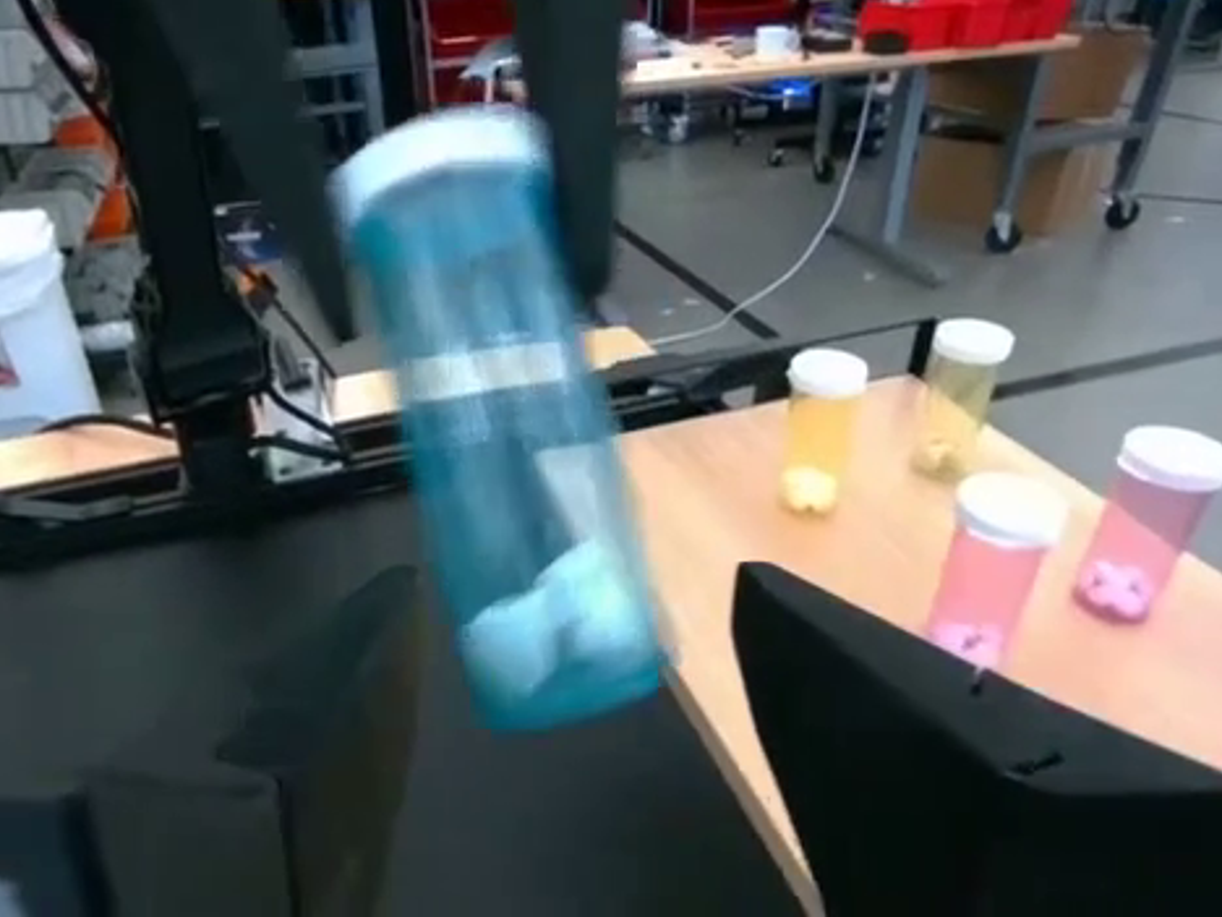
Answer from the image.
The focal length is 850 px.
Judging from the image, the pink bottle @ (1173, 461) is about 6 centimeters long.
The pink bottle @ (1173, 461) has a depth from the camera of 25 centimeters.
